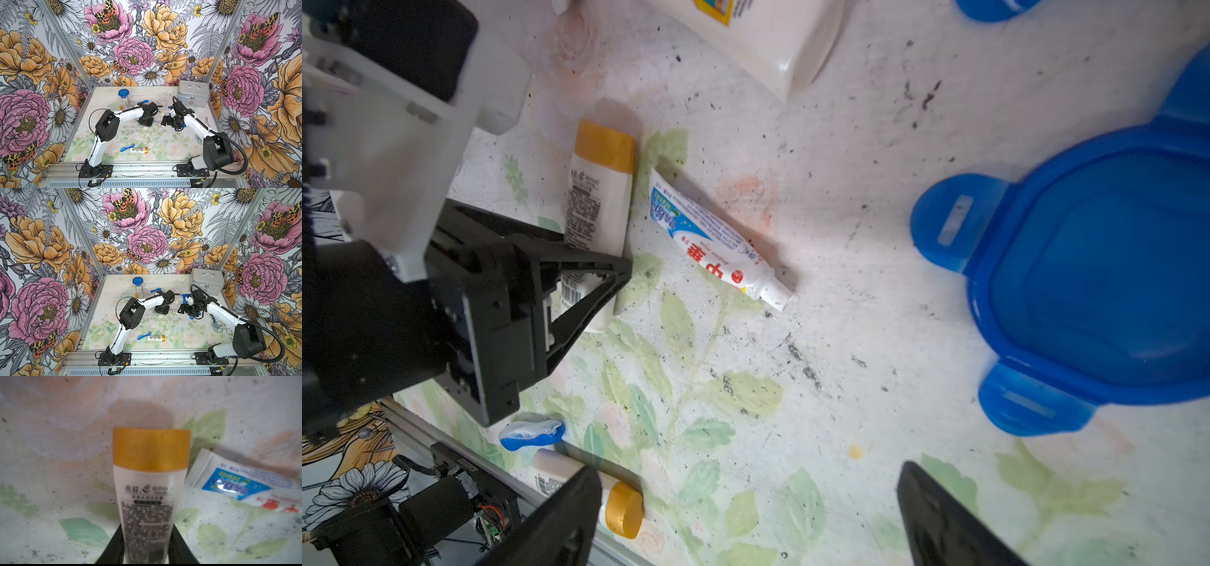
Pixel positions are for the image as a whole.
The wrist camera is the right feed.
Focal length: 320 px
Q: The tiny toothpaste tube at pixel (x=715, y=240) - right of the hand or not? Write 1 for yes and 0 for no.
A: 0
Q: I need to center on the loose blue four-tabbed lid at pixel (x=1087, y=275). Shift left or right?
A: right
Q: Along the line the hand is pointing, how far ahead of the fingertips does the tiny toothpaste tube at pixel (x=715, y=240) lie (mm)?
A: 100
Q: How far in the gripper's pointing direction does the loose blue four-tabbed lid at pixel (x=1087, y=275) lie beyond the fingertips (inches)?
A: 1.6
